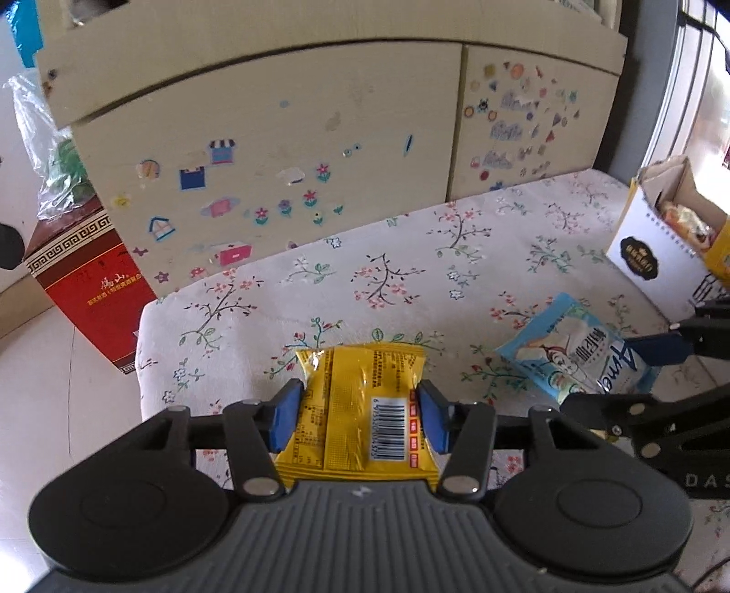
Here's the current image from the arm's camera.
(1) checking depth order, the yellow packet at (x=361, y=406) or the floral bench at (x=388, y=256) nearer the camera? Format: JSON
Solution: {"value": "yellow packet"}
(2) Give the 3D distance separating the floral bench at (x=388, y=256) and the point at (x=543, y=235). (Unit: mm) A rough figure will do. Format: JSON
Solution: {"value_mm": 141}
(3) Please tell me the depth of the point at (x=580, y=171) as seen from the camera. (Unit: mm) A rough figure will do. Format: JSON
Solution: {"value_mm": 350}
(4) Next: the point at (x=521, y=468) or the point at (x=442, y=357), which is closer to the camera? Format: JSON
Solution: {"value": "point at (x=521, y=468)"}
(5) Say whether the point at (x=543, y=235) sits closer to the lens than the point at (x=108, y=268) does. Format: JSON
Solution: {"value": true}
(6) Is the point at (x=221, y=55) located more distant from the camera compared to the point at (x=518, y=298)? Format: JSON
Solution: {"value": false}
